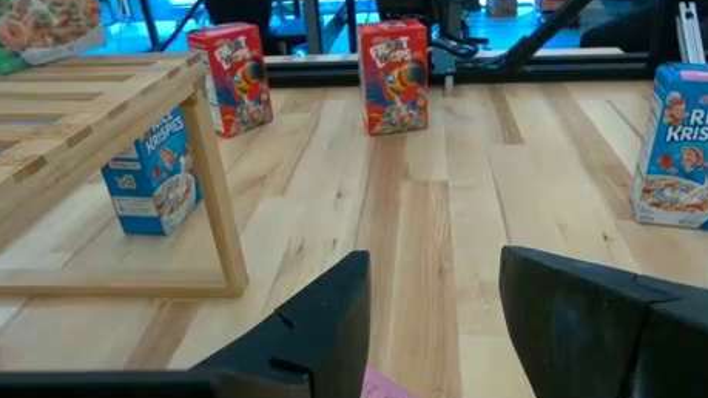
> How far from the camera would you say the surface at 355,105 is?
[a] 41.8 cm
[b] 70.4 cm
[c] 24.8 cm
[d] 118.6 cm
b
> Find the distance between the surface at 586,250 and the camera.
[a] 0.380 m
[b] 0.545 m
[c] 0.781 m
a
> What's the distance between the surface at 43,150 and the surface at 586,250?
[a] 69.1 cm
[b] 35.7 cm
b
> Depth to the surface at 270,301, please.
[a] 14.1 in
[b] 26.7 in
a
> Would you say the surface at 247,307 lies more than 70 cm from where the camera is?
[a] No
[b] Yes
a
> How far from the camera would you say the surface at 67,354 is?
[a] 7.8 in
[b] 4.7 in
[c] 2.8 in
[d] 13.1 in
d
